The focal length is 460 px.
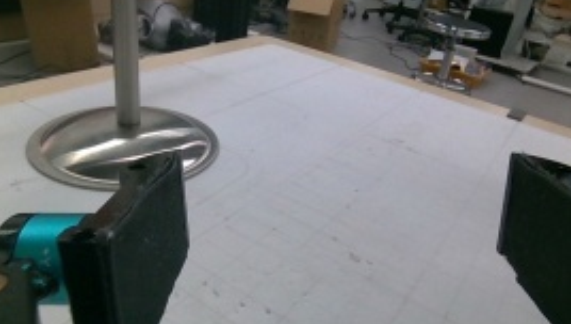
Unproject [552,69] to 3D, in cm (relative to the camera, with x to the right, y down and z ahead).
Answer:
(217.7, -75.5, 367.3)

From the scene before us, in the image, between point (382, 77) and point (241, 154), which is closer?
point (241, 154)

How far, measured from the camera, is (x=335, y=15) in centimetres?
321.0

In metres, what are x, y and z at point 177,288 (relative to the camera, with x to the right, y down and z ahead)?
(-0.058, 0.069, 0.254)

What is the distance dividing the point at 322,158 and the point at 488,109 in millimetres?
352

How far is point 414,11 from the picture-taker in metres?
4.437

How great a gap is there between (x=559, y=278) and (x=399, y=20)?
4.675 metres

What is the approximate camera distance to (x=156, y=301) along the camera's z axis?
0.086m

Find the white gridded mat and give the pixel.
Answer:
(348,222)

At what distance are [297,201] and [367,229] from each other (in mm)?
56

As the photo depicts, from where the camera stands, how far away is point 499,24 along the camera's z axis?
3.419 metres

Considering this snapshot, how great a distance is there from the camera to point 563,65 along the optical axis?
3867 millimetres

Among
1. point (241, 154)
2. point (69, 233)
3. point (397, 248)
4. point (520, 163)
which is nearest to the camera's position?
point (69, 233)

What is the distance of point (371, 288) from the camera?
0.272m

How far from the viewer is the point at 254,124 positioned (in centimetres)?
45.6

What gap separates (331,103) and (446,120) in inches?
5.42

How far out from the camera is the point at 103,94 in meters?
0.473

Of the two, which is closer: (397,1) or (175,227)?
(175,227)
